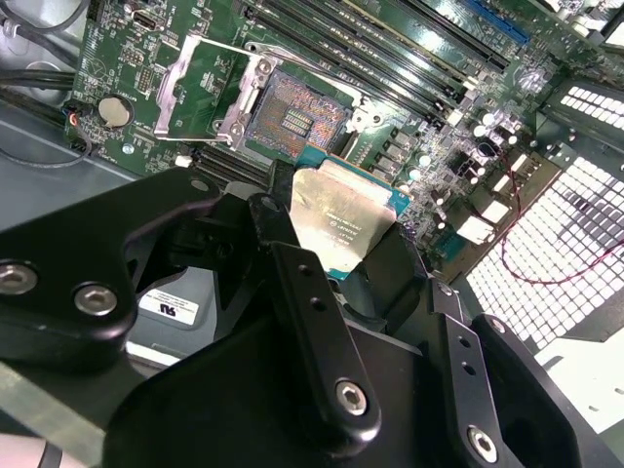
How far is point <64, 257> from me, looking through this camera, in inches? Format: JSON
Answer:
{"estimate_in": 2.5}
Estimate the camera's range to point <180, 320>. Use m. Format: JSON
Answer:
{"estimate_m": 0.207}
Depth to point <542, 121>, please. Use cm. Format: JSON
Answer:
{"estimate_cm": 27.0}
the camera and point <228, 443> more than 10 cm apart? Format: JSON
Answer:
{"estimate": false}
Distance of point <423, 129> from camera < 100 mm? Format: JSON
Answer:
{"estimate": false}
